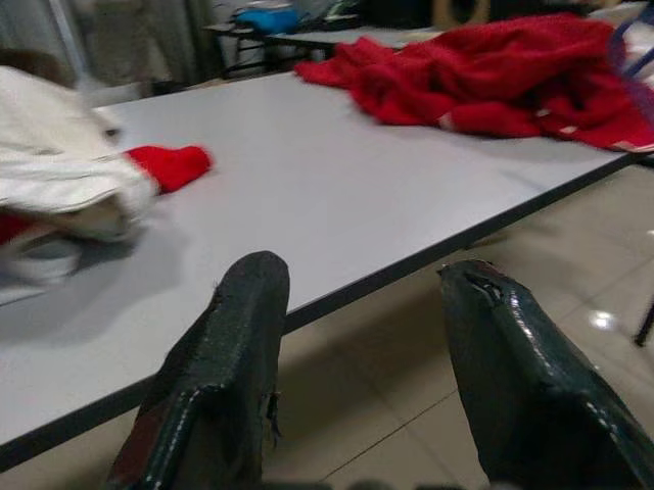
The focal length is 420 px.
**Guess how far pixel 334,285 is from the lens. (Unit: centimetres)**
26.2 cm

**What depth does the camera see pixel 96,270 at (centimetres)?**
28.9 cm

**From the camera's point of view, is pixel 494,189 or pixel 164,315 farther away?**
pixel 494,189

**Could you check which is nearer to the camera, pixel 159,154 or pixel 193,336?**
pixel 193,336

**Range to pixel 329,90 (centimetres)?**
73.9 cm

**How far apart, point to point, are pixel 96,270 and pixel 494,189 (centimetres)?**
32.1 cm

